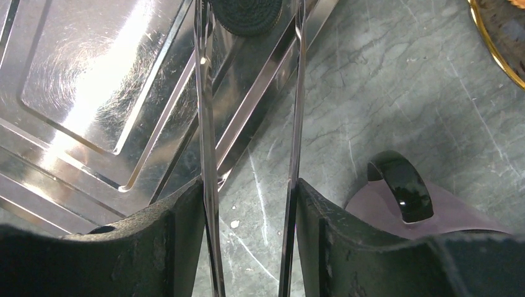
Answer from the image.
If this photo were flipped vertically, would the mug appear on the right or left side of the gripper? right
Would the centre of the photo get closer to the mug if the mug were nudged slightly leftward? yes
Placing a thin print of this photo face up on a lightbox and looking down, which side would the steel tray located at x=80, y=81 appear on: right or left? left
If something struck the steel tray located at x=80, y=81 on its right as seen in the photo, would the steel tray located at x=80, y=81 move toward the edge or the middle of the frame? the edge
